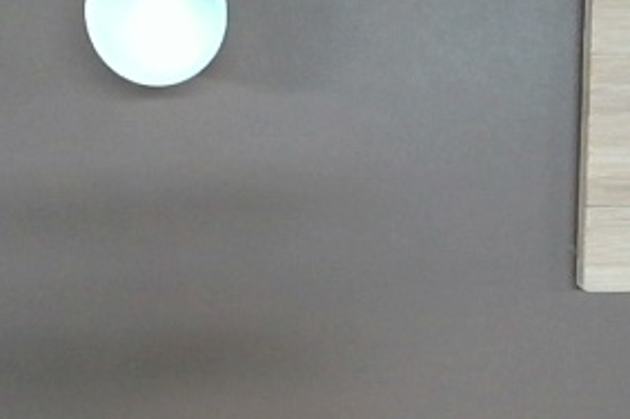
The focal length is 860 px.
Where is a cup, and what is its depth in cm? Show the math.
Location: (156, 10)
Endpoints: (85, 12), (225, 12)
Apparent size = 225 − 85 = 140 px
Physical size ≈ 7.7 cm
Distance = focal length × physical size ÷ apparent size = 860 × 7.7 ÷ 140 = 47.3 cm
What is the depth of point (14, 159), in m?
0.56
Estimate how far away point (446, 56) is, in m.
0.54
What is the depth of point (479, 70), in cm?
53.7
